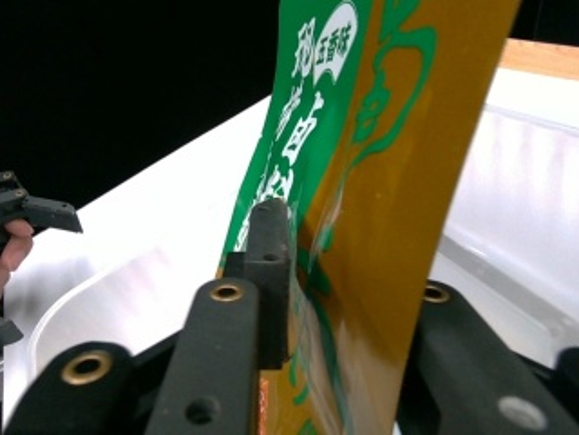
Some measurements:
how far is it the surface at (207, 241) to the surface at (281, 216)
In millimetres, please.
approx. 112 millimetres
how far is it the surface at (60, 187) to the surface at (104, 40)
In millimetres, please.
approx. 422 millimetres
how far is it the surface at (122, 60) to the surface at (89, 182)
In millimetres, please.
approx. 357 millimetres
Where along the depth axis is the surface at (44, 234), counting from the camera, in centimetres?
approx. 42.4 centimetres
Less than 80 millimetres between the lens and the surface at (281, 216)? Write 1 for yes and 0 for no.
0
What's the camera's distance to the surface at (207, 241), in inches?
approx. 7.9 inches
